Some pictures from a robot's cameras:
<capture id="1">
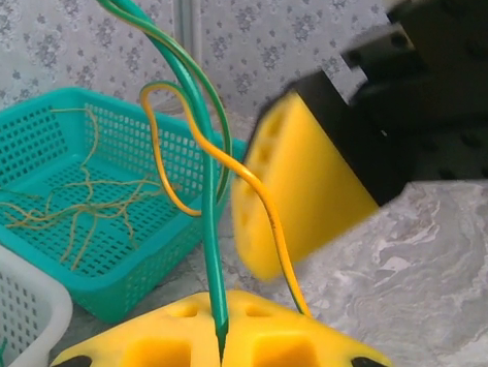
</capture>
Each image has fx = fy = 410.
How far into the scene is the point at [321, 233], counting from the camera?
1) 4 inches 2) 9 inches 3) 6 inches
3)
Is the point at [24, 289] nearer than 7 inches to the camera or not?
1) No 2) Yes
1)
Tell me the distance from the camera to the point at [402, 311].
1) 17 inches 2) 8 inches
1)
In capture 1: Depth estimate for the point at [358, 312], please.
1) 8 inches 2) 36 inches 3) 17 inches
3)
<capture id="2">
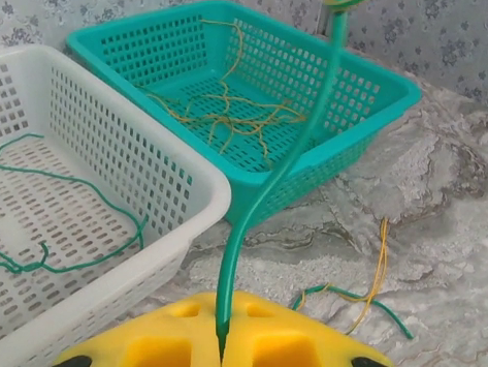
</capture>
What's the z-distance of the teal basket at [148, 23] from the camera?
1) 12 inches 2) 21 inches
2)
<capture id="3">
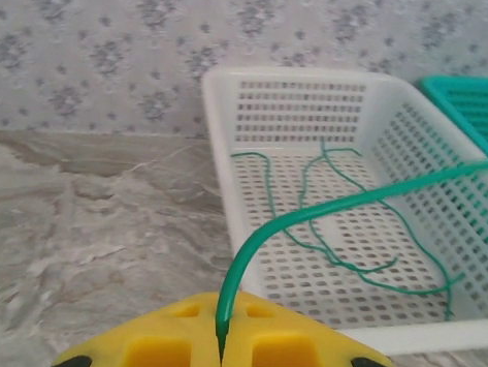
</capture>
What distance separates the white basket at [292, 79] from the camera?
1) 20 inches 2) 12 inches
1)
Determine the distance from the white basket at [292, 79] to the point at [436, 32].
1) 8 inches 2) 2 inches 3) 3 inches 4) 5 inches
1)
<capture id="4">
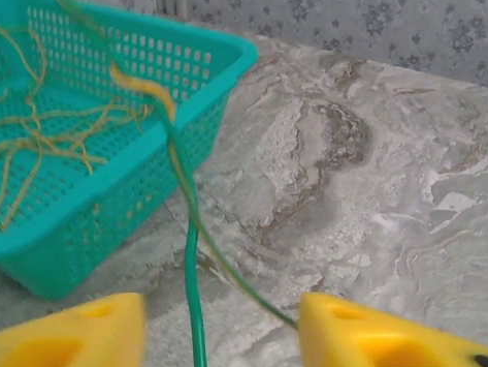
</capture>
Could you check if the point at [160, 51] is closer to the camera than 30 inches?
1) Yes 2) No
1)
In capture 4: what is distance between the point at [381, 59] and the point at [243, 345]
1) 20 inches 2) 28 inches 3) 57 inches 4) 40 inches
1)
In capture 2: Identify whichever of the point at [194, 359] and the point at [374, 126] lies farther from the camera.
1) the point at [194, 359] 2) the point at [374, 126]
2)
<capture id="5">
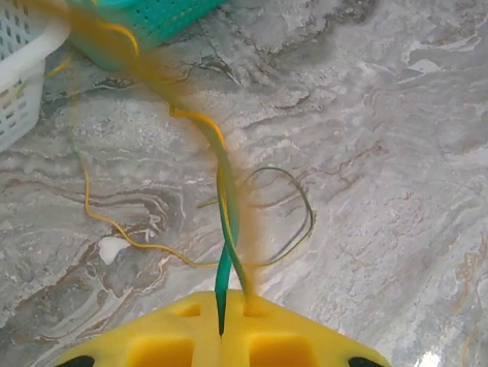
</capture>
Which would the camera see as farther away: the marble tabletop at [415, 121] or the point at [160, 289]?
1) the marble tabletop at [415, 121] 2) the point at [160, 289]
1)
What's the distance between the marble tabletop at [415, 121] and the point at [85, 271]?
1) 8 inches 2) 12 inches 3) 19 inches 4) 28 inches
2)
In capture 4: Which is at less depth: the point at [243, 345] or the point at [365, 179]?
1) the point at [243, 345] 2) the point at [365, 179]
1)
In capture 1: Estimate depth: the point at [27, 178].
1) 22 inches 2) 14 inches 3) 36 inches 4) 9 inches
1)
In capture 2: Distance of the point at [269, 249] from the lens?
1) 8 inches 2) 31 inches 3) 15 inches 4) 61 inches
3)
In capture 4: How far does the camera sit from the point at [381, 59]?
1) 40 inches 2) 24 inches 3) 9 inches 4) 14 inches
2)
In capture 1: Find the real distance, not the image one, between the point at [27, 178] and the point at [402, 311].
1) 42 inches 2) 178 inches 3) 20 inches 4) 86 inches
3)
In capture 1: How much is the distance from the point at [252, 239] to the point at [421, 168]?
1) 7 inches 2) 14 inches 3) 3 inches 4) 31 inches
3)
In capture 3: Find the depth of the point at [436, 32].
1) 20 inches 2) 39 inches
1)
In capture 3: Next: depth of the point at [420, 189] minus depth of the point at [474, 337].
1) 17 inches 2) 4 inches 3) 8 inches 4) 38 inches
3)
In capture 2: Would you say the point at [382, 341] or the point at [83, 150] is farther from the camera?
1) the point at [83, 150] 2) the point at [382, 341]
1)
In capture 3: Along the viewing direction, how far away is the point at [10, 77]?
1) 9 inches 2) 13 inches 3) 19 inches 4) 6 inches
3)
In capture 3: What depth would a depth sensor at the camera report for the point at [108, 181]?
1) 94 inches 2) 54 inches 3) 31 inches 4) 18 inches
4)
